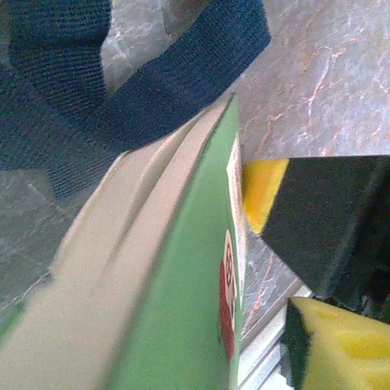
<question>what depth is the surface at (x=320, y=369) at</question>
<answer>It's roughly 6.4 cm from the lens.</answer>
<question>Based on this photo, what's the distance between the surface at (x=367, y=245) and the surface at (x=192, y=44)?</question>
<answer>~9.7 cm</answer>
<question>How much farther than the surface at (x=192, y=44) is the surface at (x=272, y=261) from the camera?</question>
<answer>Something like 10.7 cm.</answer>
